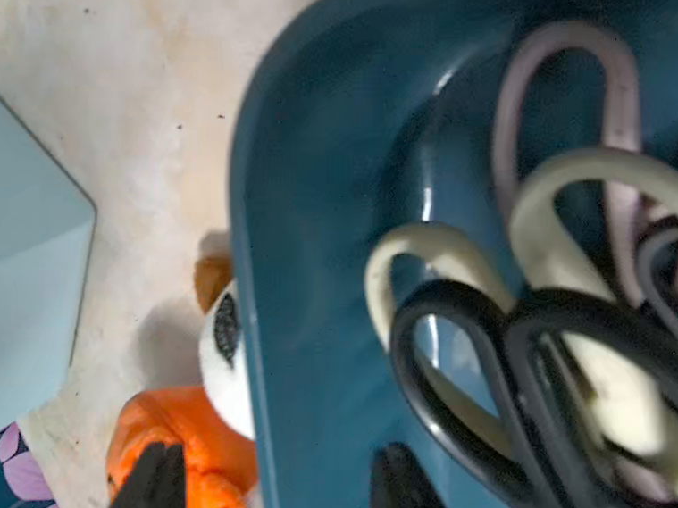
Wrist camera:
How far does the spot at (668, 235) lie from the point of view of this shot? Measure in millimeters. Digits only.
128
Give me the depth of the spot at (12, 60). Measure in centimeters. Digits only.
27.8
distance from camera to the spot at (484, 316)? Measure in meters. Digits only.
0.126
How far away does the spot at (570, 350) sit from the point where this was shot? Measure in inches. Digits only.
5.1
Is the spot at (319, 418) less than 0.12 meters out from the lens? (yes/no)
No.
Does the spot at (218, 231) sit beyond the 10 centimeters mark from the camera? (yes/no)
Yes.
